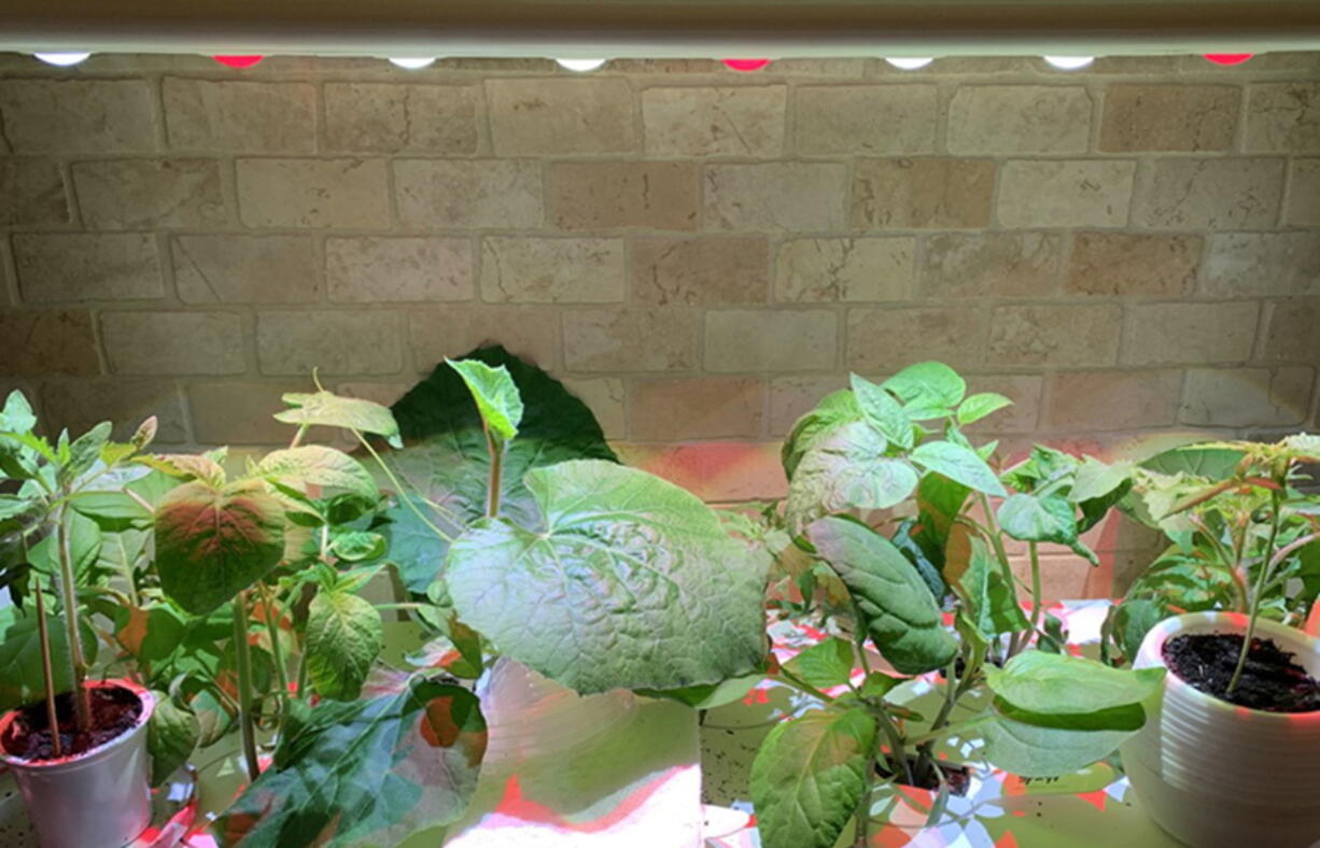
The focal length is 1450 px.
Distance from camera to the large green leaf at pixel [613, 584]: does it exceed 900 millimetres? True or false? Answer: False.
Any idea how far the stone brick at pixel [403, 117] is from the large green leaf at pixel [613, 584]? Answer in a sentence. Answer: The large green leaf at pixel [613, 584] lies at a distance from the stone brick at pixel [403, 117] of about 396 millimetres.
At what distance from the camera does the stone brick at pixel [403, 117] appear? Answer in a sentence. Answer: The camera is separated from the stone brick at pixel [403, 117] by 934 millimetres.
